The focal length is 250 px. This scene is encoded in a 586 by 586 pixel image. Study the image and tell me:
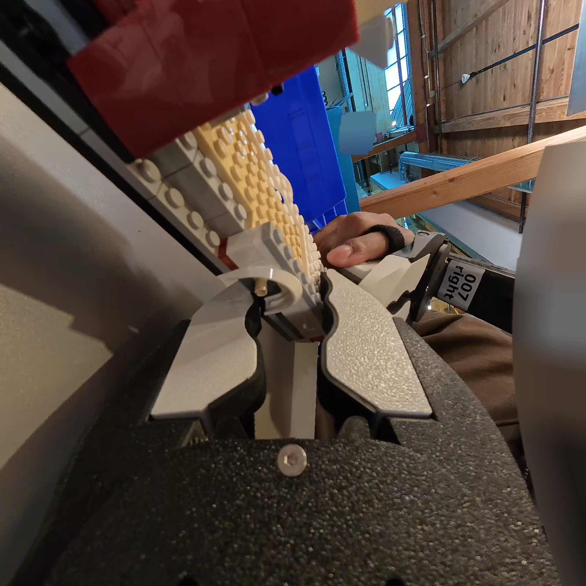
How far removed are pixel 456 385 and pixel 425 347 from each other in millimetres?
15

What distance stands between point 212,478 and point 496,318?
0.238 m

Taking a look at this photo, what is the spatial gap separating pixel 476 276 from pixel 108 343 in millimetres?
257

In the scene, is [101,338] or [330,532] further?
[101,338]

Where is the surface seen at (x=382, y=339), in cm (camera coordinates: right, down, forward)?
(3.1, 1.6, 8.4)

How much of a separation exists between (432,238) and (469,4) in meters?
5.918

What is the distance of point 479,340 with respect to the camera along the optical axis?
0.351 m

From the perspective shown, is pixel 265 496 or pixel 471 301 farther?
pixel 471 301

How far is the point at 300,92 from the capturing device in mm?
333

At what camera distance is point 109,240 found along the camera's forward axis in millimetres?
101

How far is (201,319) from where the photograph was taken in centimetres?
9.3

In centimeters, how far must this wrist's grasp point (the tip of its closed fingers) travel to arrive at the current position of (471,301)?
17.3

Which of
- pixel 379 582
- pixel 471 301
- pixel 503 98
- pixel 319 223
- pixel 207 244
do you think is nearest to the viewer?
pixel 379 582

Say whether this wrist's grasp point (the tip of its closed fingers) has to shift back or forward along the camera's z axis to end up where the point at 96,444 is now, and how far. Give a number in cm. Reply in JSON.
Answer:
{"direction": "back", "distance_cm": 8.8}

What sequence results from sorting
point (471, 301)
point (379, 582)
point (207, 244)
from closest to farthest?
1. point (379, 582)
2. point (207, 244)
3. point (471, 301)

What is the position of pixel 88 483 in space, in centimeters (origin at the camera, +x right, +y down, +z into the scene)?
(-4.1, 3.8, 5.0)

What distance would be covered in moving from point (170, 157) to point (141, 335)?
0.252 feet

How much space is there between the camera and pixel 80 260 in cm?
8.8

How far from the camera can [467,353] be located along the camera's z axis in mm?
352

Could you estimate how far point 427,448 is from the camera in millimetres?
55

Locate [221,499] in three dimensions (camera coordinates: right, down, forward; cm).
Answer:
(-1.3, 3.7, 4.4)

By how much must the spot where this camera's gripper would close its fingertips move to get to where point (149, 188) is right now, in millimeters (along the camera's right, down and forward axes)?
(-33, -15, -87)

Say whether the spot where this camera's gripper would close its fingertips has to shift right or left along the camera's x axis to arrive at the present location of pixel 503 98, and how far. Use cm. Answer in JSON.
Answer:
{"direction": "right", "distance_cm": 292.1}

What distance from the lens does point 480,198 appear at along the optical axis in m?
4.162

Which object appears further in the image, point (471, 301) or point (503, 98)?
point (503, 98)

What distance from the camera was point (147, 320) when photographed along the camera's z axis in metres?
0.110

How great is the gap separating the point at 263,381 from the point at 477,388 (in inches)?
13.74
